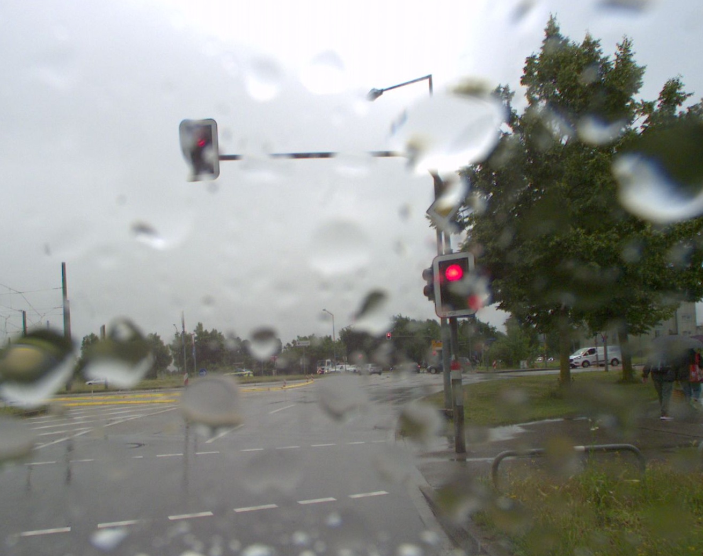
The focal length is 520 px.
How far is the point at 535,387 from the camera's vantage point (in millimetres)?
24290

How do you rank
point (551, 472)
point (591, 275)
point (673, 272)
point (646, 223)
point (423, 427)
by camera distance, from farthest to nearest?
point (673, 272) → point (591, 275) → point (646, 223) → point (423, 427) → point (551, 472)

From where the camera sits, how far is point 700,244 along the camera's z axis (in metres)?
23.9

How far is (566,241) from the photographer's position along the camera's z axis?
616 inches

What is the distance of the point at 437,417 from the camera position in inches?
502

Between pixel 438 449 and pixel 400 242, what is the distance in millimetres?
3506

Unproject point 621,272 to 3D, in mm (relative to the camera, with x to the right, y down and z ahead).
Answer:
(7133, 29, 16085)

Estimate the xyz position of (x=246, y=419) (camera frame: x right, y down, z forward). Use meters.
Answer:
(-2.96, 3.83, 13.65)

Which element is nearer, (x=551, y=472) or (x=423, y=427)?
(x=551, y=472)

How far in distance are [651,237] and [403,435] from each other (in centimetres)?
894

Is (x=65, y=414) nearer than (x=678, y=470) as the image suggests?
No

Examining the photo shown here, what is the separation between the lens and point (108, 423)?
12983 millimetres

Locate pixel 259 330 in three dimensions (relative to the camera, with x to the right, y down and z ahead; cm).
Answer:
(-840, 463, 4502)

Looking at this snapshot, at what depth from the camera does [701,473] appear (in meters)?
5.33

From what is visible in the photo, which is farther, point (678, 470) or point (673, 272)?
point (673, 272)

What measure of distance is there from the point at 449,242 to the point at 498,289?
10.7 metres

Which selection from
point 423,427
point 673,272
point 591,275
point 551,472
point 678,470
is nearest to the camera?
point 551,472

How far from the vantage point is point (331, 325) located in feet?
151

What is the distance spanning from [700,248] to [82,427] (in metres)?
24.0

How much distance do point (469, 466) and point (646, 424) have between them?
5030 mm

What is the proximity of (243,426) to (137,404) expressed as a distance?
941cm

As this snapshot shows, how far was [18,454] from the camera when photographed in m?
7.86

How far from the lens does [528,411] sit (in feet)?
47.0
